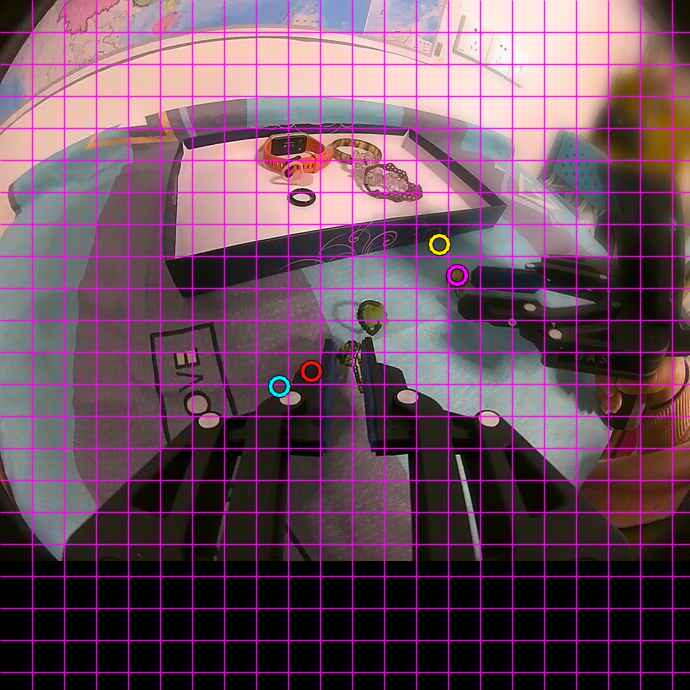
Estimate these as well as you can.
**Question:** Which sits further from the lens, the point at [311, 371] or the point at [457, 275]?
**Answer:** The point at [457, 275]

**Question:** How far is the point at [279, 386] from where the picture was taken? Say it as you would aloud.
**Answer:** Twelve centimetres

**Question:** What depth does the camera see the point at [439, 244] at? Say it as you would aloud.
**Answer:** Twenty-one centimetres

